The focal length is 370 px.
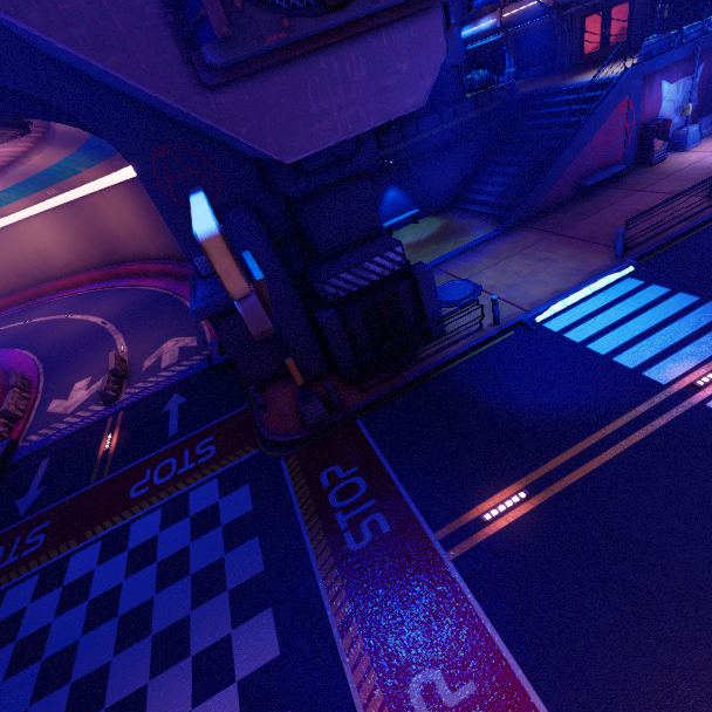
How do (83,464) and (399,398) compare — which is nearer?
(399,398)

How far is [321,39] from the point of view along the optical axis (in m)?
5.96

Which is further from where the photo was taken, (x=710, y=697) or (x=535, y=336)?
(x=535, y=336)

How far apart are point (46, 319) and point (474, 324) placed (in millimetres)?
39500

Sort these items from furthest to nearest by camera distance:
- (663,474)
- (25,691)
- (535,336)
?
1. (535,336)
2. (25,691)
3. (663,474)

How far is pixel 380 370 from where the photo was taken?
13.0 m

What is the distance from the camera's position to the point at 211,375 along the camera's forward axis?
55.2 feet

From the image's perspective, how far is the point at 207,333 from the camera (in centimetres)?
2067

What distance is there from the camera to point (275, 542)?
9250 millimetres

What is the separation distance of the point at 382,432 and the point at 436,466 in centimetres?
202

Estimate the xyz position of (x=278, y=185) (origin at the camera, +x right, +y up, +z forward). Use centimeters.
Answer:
(-210, 460, 1009)

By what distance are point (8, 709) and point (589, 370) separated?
15901 millimetres

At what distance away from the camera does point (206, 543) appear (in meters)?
9.85

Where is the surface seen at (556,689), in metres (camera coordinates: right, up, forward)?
(3.09, -5.13, 5.79)

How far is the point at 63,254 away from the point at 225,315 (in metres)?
38.5

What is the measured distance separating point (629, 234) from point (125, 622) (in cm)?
2065

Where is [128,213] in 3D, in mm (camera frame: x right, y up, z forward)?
(-18753, 11723, 30823)

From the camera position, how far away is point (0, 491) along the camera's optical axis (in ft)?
48.4

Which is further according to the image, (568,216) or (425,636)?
(568,216)

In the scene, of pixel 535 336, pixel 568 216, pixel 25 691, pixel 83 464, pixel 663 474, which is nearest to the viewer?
pixel 663 474

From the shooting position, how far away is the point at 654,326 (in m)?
11.0

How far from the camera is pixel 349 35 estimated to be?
20.0ft

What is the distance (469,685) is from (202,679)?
5.13m
